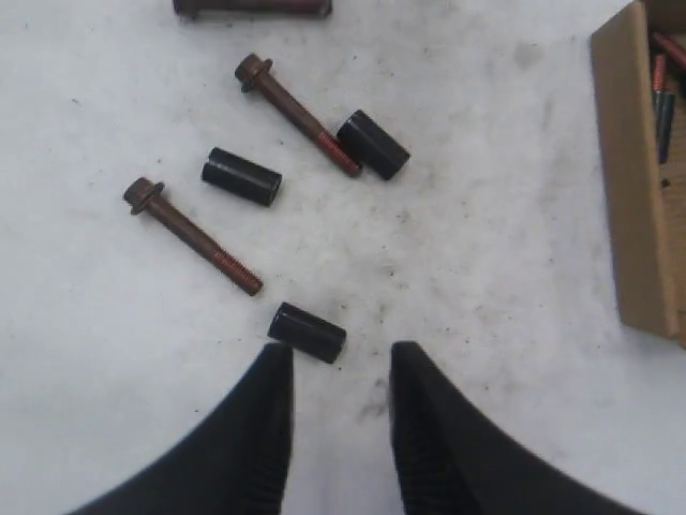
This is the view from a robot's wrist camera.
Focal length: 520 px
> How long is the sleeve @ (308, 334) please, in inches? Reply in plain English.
Judging from the image, the sleeve @ (308, 334) is about 1.4 inches long.
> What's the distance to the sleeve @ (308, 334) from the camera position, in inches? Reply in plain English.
From the lens, the sleeve @ (308, 334) is about 9.4 inches away.
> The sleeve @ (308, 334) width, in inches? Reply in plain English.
The breadth of the sleeve @ (308, 334) is about 0.7 inches.
